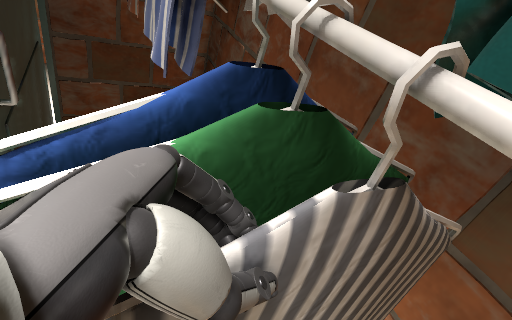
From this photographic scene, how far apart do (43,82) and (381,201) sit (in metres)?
1.595

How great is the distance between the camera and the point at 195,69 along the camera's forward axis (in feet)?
5.549

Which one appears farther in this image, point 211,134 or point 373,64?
point 211,134

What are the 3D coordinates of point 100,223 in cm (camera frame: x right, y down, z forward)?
(-3.4, 1.4, 6.2)

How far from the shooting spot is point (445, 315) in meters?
0.533

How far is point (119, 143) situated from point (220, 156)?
0.091m

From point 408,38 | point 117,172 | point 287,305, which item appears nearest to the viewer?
point 117,172

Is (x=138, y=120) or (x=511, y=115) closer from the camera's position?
(x=511, y=115)

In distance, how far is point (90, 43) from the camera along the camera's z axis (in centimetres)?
140.1

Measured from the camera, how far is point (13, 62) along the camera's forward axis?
889mm

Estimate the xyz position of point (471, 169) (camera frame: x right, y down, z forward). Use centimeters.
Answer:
(36.9, 1.6, 48.7)

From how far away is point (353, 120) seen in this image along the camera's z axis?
0.710 metres

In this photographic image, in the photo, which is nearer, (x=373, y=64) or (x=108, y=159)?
(x=108, y=159)

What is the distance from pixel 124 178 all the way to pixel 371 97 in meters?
0.674

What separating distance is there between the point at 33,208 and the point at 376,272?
21.7 cm

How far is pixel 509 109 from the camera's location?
97mm

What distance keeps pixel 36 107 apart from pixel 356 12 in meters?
1.223

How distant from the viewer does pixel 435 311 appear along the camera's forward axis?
54.9 cm

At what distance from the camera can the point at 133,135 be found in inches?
9.09

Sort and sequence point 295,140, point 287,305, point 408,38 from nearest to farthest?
point 287,305 → point 295,140 → point 408,38

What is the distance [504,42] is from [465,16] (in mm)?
45

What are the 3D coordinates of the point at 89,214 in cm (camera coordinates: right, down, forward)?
(-3.7, 1.2, 6.2)

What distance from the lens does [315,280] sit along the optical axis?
16.7 cm
